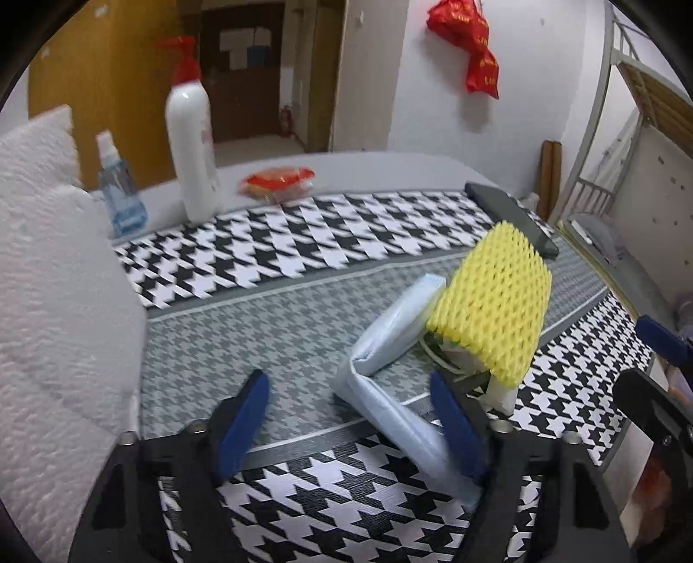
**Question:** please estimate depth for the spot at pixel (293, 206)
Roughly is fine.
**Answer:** 27 cm

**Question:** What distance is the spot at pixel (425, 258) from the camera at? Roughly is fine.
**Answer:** 23 cm

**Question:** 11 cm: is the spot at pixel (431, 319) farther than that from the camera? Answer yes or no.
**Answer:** yes

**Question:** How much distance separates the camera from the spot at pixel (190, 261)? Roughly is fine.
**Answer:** 20 cm

